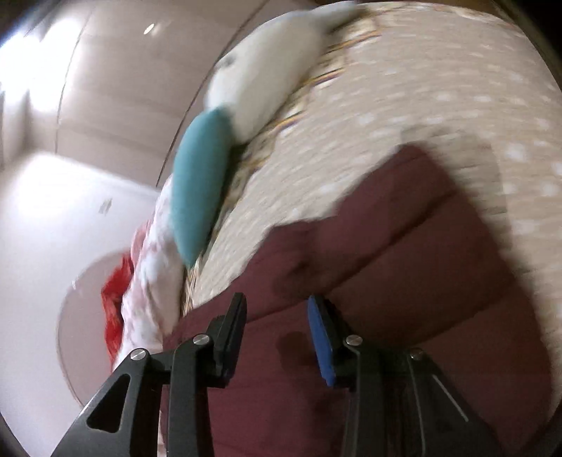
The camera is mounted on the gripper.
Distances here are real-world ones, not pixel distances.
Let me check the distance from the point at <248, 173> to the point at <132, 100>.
167.9 cm
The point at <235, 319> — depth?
9.8 cm
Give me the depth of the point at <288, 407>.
15.1 cm
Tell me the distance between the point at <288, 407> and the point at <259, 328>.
8.8 cm
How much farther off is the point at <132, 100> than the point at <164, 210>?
34.1 cm
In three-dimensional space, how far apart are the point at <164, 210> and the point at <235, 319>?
90.8 cm
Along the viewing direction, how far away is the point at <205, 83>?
127.5 cm
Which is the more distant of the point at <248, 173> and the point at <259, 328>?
the point at <248, 173>
